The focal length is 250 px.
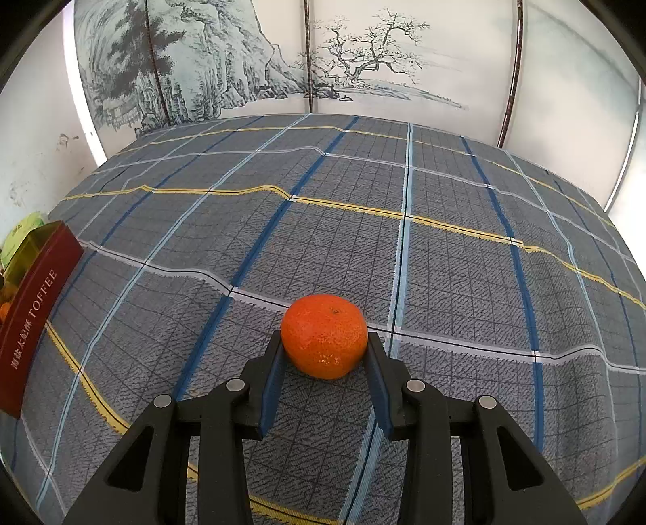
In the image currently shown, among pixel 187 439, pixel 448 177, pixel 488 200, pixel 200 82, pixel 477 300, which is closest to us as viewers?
pixel 187 439

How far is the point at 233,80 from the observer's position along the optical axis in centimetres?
49.6

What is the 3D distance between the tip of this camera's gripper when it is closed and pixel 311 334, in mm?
31

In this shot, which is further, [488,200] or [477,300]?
[488,200]

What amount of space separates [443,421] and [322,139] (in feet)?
1.19

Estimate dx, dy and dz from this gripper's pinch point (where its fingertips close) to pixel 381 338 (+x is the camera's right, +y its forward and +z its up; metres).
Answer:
(0.031, 0.002, 0.000)

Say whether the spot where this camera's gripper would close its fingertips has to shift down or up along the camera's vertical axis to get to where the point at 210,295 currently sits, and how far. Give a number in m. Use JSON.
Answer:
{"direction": "up", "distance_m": 0.022}

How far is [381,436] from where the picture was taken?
9.6 centimetres

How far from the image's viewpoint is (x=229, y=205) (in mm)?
219

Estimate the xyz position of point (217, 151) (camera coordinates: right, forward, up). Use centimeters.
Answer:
(-16.5, 33.0, 19.0)

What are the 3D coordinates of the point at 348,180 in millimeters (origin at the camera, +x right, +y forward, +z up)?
(26, 241, 94)

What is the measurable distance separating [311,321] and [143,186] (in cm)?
34.3

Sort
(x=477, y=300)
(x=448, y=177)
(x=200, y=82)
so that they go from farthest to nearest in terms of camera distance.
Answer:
1. (x=200, y=82)
2. (x=448, y=177)
3. (x=477, y=300)

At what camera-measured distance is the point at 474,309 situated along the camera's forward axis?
5.48 inches

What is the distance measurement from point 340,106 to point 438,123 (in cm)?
24.4

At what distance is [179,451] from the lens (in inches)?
2.01

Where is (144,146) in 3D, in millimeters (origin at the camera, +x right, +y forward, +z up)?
(-454, 448, 320)

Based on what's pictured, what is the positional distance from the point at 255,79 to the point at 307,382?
704 mm

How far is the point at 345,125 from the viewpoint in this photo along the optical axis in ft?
1.24

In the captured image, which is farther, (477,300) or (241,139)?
(241,139)

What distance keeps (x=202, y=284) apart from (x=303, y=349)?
3.83 inches

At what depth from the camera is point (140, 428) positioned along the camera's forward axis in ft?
0.16

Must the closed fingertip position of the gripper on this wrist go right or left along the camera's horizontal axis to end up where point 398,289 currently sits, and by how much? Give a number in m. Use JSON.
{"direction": "right", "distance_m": 0.046}

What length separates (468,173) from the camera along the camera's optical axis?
0.873 feet

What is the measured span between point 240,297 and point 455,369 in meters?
0.14

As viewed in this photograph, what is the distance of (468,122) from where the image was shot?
17.05 inches

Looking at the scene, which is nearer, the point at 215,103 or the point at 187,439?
the point at 187,439
